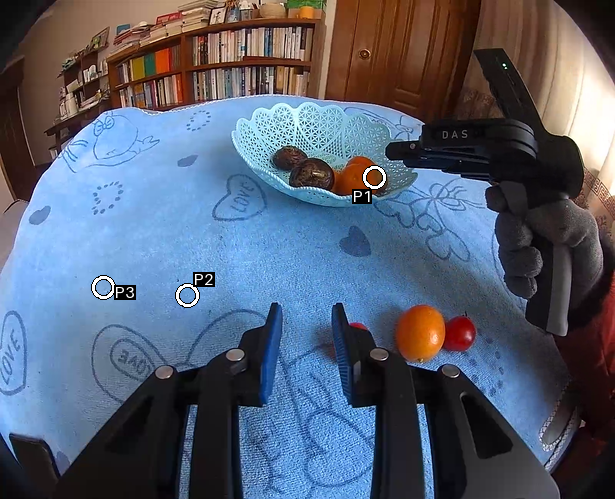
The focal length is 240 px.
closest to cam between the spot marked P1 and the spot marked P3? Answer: The spot marked P3 is closer to the camera.
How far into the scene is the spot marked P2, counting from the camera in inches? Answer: Around 6.4 inches.
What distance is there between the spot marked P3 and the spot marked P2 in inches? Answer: Roughly 3.5 inches.
